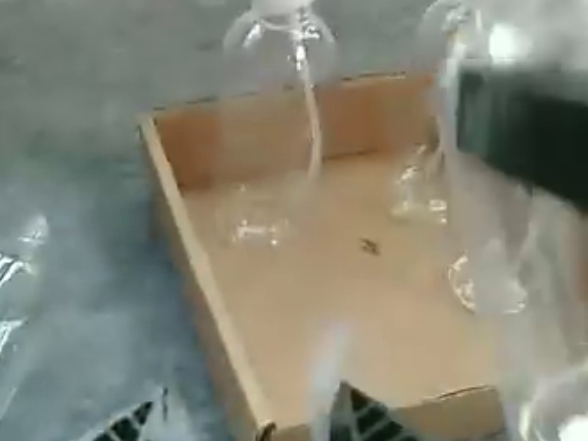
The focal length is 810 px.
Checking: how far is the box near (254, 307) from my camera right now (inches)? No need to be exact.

Maybe 12 in.

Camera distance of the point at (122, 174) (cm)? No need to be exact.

The point at (122, 174) sits about 36 cm away.

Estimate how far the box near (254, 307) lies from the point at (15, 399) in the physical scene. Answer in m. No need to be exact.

It comes to 0.10 m.

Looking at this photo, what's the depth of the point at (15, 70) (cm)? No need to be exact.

41 cm or so.

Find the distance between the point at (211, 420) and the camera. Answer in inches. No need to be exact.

Approximately 11 in.

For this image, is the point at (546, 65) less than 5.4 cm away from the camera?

No.

